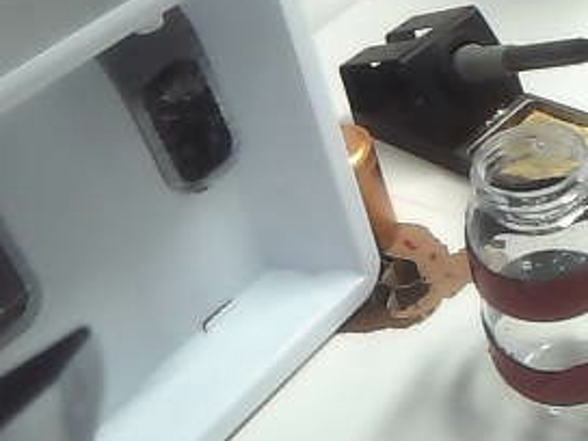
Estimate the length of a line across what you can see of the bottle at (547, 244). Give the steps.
Actual size ~ 13.4 cm
Opposite edges: (523, 124), (585, 432)
Size in the image = sqrt((585 - 523)**2 + (432 - 124)**2) = 314 px
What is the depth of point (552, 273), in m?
0.365
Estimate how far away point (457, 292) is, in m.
0.501
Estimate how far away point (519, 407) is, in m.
0.434
